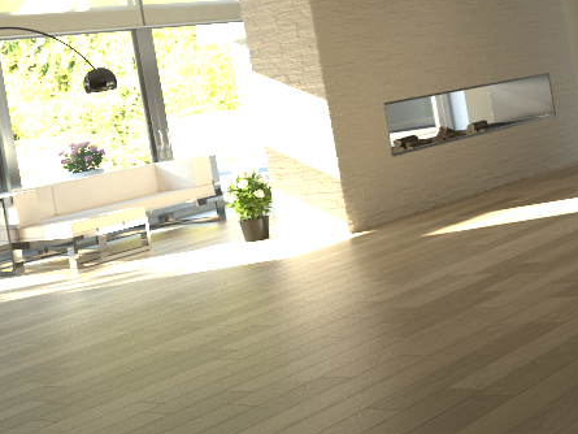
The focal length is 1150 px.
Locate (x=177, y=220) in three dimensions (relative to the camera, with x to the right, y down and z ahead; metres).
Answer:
(-1.12, 0.02, 11.84)

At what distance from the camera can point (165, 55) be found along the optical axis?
12572 millimetres

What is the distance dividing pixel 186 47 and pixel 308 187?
4795 millimetres

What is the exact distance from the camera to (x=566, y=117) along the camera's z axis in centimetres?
1074

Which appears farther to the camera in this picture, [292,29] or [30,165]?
[30,165]

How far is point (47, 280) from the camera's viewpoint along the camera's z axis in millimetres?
8902

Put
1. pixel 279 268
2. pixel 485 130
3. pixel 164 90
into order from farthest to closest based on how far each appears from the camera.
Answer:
pixel 164 90 → pixel 485 130 → pixel 279 268

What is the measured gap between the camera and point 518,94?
10821 mm

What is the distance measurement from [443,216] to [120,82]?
4.92m

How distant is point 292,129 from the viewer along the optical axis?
27.8 ft

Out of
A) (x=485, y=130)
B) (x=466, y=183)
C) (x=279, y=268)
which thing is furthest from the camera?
(x=485, y=130)

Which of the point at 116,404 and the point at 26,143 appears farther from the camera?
the point at 26,143

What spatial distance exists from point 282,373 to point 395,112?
38.4 ft

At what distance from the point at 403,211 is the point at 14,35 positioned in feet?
14.8

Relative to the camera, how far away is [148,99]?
12.3 m

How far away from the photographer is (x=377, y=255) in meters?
7.00

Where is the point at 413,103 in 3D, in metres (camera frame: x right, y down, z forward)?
(1.76, -1.60, 16.14)

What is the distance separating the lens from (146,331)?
19.1ft

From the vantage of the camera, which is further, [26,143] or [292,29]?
[26,143]

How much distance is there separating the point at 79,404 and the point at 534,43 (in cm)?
704

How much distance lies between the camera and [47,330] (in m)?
6.44

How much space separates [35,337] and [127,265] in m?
2.60

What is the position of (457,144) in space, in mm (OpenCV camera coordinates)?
(1386, -588, 9388)
